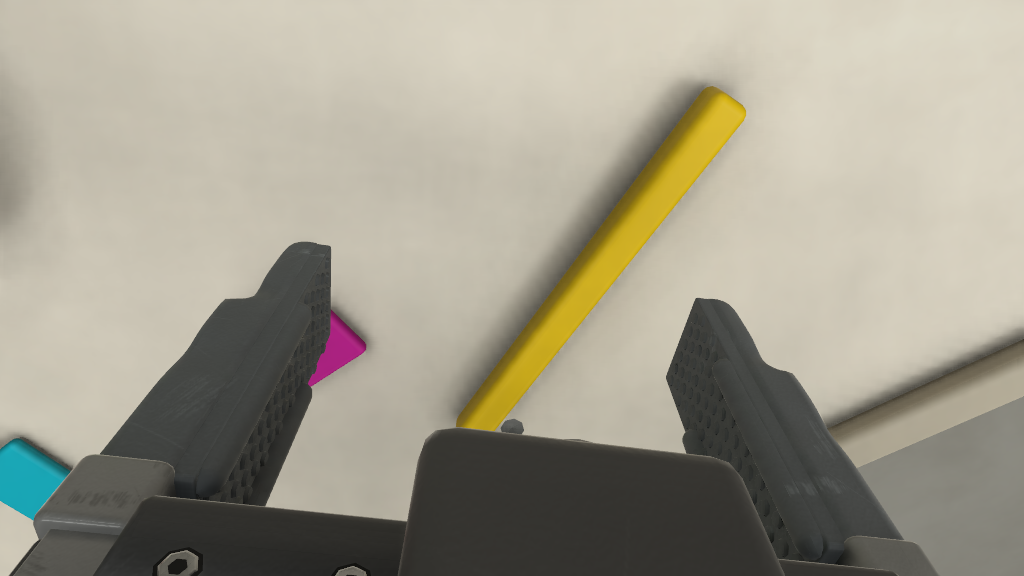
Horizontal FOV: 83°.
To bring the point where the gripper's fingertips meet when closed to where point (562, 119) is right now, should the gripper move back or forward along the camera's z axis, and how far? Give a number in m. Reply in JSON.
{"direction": "forward", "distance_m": 0.073}

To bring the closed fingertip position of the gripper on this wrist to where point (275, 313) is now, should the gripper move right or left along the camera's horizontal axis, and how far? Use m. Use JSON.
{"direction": "left", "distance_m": 0.047}

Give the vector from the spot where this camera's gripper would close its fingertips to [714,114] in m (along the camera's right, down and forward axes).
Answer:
(0.074, -0.071, 0.055)

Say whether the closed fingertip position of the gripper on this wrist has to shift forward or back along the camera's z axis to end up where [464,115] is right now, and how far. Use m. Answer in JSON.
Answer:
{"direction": "forward", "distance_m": 0.072}

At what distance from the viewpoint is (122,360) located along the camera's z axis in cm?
28.8

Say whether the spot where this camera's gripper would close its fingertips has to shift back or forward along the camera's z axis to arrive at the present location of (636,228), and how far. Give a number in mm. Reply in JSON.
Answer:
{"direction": "forward", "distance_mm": 77}

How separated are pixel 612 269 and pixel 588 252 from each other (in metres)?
0.013

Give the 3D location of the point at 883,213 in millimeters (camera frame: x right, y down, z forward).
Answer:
(160, -32, 253)

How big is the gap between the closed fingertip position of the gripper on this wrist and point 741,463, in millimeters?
67

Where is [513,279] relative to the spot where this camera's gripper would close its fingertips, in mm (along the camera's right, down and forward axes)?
(1, -11, 109)

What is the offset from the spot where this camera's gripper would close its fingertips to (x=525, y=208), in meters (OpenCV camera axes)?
(0.006, -0.041, 0.092)

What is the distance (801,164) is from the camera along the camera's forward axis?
9.50 inches

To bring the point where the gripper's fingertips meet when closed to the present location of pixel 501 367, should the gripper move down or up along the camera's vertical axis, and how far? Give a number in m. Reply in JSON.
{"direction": "down", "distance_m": 0.030}

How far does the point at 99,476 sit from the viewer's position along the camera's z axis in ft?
0.256

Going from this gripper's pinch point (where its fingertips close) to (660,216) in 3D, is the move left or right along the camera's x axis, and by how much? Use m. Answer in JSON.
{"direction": "right", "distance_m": 0.060}

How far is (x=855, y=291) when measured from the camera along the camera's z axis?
272mm

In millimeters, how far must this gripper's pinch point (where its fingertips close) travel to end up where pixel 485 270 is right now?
108

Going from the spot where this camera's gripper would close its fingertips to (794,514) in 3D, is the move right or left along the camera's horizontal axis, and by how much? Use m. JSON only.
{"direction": "right", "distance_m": 0.047}

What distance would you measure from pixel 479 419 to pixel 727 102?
0.582 feet
